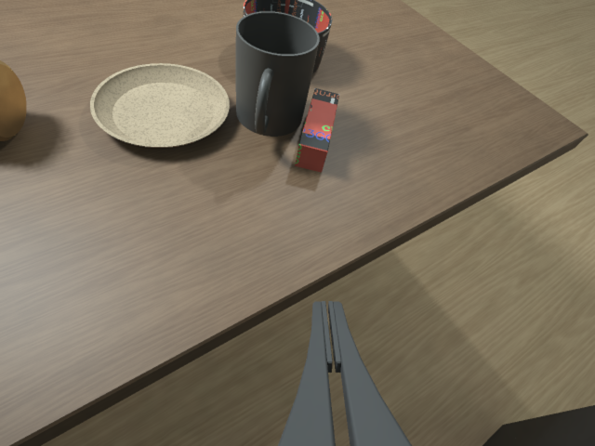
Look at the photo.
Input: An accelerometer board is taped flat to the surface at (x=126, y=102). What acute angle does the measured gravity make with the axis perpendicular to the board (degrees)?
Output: 0
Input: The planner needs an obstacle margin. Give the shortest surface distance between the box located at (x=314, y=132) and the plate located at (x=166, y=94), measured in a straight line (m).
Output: 0.087
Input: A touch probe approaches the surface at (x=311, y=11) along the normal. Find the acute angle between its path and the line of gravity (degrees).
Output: 88
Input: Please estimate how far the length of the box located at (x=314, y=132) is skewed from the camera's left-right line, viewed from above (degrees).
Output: 79
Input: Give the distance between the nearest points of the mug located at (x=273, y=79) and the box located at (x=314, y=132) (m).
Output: 0.005
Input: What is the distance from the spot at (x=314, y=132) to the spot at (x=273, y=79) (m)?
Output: 0.068
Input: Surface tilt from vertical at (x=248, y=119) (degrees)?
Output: 2
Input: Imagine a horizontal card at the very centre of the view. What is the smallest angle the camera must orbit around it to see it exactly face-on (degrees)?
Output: 36
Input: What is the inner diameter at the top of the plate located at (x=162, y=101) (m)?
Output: 0.139
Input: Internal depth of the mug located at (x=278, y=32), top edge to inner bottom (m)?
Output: 0.094
